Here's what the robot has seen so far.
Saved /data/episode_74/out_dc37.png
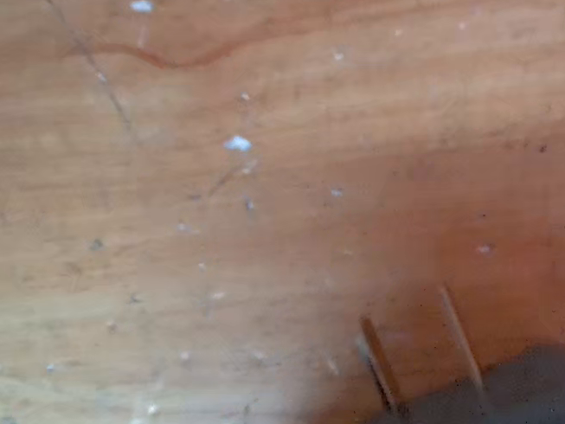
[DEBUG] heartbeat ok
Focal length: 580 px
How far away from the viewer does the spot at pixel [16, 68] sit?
12.2 cm
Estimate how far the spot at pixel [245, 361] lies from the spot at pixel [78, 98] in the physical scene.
5.2 cm
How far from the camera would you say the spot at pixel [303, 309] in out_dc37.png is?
10.4 cm
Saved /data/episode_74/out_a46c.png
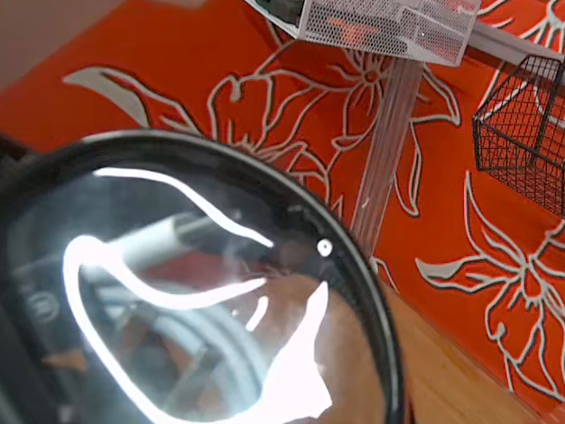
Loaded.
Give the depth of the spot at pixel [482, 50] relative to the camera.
74.8 cm
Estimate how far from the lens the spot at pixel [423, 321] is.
85.3 cm
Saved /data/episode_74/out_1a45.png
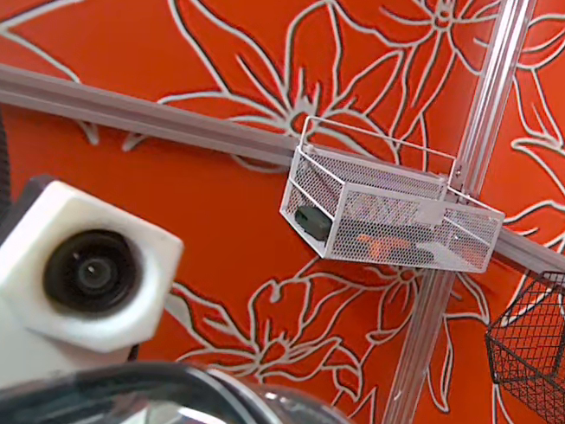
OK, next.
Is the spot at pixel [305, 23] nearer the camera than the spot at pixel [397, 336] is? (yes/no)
yes
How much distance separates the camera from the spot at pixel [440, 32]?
79.4 cm
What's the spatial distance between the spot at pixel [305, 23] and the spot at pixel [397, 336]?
47.0 cm
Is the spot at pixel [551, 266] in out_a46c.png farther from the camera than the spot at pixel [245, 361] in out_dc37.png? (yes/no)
yes
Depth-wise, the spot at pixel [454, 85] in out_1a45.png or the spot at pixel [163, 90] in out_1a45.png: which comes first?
the spot at pixel [163, 90] in out_1a45.png
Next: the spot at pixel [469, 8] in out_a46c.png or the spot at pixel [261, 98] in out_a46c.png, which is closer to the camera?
the spot at pixel [469, 8] in out_a46c.png
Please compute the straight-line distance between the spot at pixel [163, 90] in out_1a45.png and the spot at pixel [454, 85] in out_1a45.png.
39.4 cm
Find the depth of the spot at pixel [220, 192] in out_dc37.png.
10.9 cm
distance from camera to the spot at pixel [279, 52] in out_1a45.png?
72.6 cm
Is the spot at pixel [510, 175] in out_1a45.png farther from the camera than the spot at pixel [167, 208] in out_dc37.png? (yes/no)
yes
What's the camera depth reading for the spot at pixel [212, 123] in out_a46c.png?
79.5 cm
